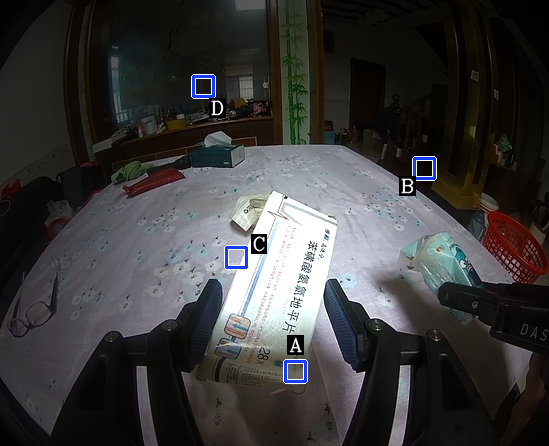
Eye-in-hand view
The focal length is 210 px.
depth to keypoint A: 9 centimetres.
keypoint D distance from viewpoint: 102 centimetres.
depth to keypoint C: 26 centimetres.
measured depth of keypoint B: 220 centimetres.
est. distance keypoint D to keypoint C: 123 centimetres.
